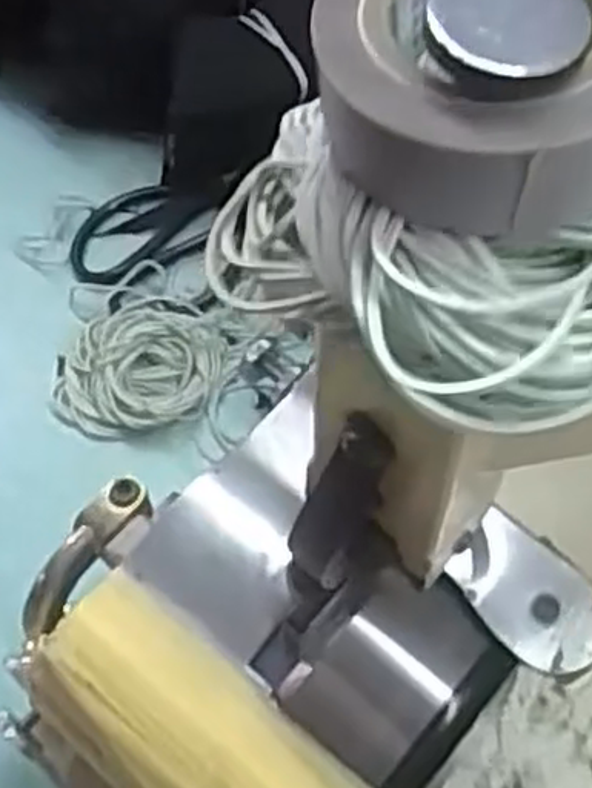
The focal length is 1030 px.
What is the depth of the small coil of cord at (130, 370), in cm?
51.6
